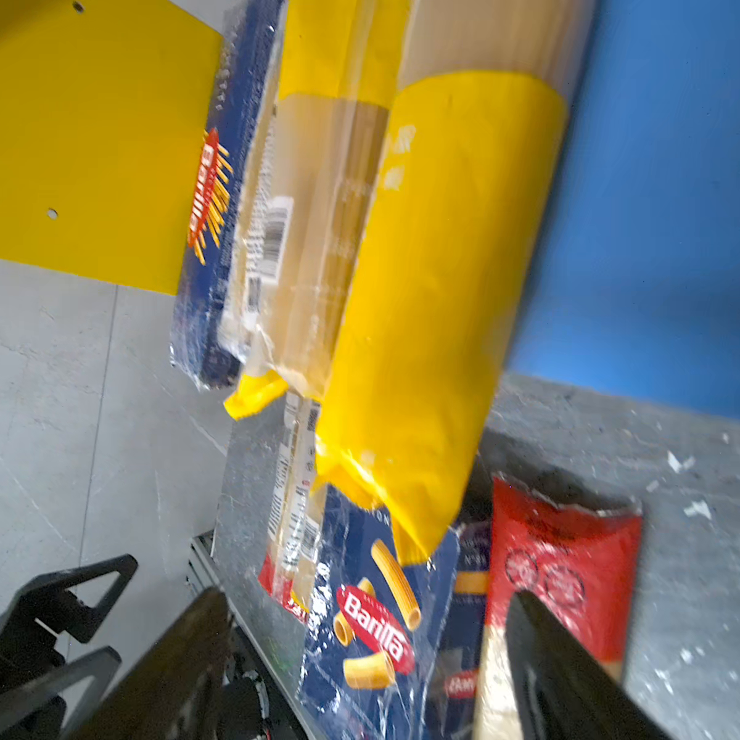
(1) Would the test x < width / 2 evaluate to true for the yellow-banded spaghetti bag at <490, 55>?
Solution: no
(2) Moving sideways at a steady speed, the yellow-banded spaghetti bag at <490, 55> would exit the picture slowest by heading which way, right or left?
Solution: left
